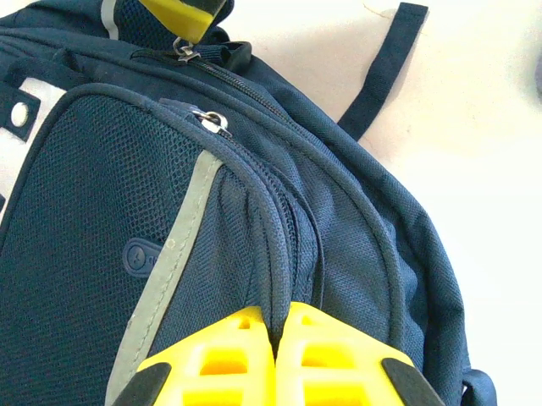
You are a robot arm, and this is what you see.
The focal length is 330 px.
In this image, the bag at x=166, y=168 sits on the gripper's left.
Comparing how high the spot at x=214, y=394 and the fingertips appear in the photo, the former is lower.
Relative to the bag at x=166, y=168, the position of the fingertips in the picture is lower.
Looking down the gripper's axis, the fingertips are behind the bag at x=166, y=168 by 0.042m.
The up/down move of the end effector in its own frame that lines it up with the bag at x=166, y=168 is 0.032m up.
